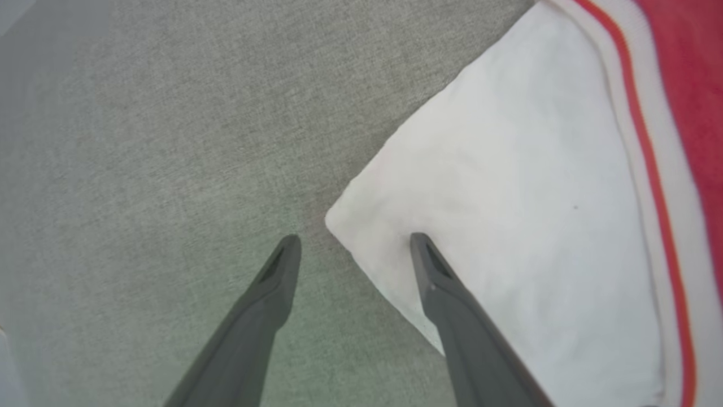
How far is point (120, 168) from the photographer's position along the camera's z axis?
150 mm

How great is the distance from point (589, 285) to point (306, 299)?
11.7cm

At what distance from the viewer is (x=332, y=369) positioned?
0.124 meters

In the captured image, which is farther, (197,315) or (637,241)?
(197,315)

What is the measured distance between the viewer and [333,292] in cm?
12.6

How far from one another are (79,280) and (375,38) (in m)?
0.212

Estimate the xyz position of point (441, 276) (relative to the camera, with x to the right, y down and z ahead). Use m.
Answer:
(0.024, 0.023, 0.080)

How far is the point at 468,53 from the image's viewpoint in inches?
4.78

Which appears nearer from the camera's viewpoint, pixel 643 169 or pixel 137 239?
pixel 643 169

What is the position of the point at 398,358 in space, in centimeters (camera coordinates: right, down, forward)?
(1.6, 7.0, 11.9)

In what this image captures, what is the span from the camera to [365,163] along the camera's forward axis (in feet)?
0.413

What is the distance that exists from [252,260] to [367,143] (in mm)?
79

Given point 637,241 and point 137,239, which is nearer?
point 637,241

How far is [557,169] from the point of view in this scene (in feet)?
0.363

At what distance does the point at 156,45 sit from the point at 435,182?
0.165 meters

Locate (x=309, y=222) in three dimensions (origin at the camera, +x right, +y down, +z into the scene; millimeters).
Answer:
(-24, 12, 130)

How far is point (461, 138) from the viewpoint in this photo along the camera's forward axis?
0.388 ft

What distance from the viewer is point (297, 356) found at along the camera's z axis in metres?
0.127

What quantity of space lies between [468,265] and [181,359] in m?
0.150

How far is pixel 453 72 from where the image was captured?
12.2cm

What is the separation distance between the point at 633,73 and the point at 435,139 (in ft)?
0.274
